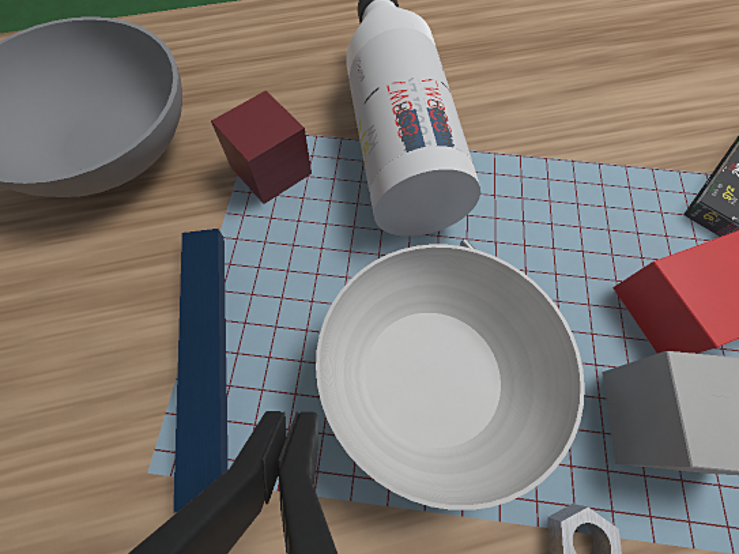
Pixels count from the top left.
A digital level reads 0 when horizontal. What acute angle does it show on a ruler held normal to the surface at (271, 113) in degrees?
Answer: 90
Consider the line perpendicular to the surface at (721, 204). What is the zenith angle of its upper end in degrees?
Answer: 1
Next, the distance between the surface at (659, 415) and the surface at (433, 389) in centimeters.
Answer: 9.9
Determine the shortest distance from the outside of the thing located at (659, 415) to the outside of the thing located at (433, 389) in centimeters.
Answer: 3.7
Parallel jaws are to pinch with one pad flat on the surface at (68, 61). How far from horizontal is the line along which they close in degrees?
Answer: 34
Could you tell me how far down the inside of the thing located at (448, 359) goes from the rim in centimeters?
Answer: 3.7
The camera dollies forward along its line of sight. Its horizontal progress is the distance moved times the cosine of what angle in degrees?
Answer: 64
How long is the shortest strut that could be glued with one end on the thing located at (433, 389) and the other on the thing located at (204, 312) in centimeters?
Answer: 6.0
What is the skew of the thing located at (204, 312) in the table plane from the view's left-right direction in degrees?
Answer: 81
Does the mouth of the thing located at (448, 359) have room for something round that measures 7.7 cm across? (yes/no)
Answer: Yes.
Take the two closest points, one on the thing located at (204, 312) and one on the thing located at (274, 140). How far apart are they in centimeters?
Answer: 3.4
